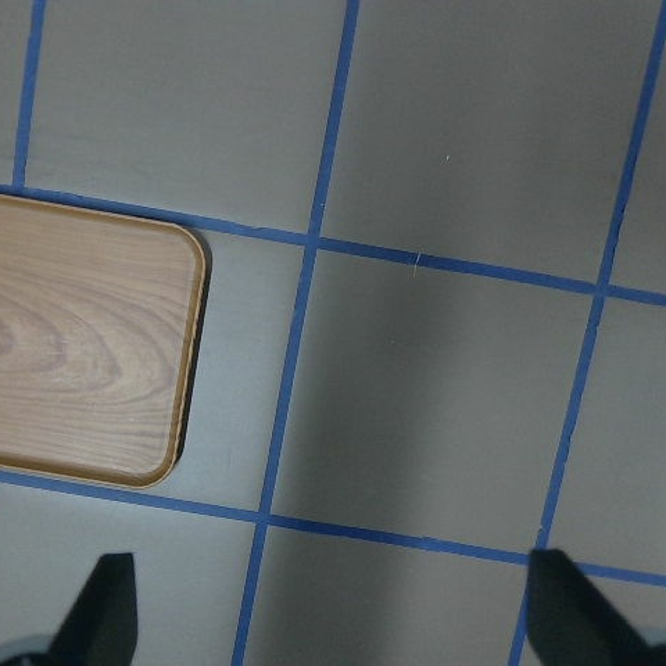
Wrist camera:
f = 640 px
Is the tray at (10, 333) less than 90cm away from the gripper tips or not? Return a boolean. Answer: True
